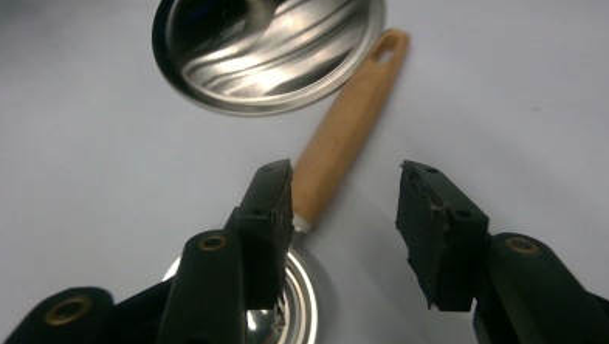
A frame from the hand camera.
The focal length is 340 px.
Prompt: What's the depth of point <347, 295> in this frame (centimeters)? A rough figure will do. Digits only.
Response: 15

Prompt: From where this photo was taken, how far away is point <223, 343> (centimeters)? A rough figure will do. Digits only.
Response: 5

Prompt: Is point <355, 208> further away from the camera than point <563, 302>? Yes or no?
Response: yes

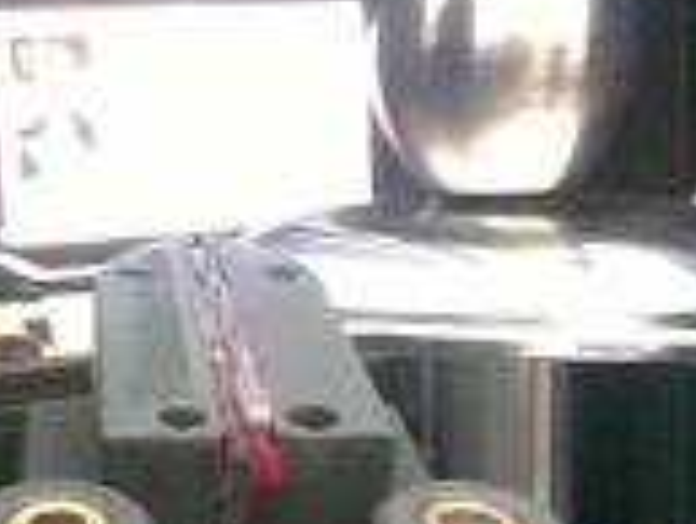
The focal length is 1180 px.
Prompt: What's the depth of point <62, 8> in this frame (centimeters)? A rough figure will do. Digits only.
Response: 166

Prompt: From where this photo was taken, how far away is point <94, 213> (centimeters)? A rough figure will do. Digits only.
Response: 171

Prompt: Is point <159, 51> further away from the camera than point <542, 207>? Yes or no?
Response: yes

